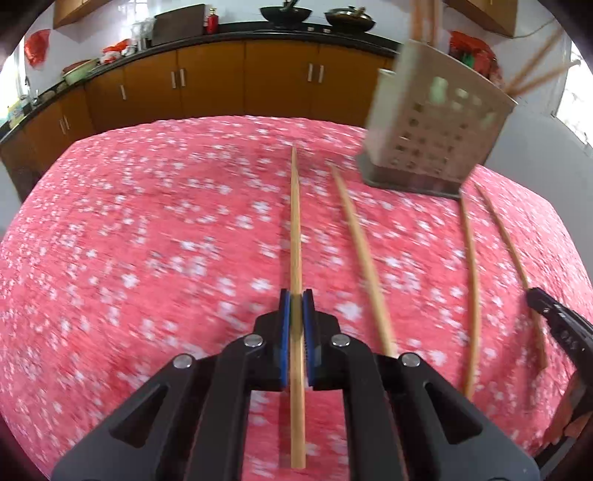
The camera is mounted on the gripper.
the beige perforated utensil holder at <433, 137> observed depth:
0.158 m.
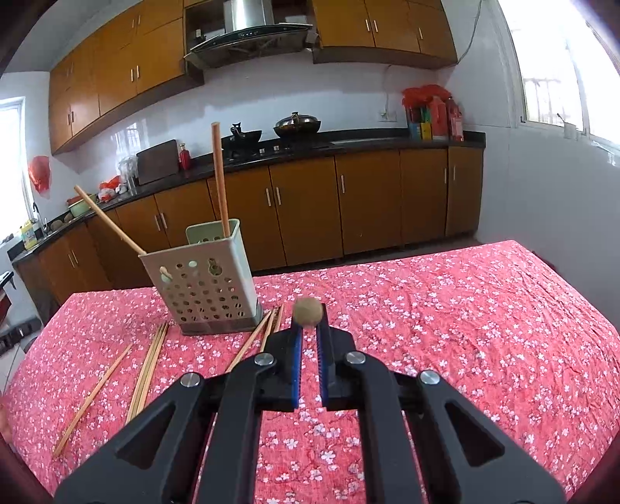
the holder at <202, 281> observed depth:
0.272 m.
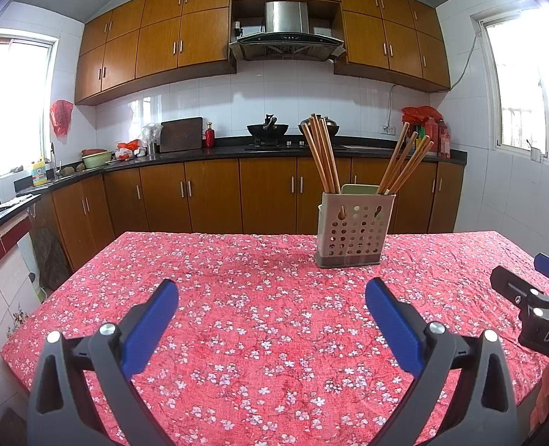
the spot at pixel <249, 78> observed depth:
1.704 m.
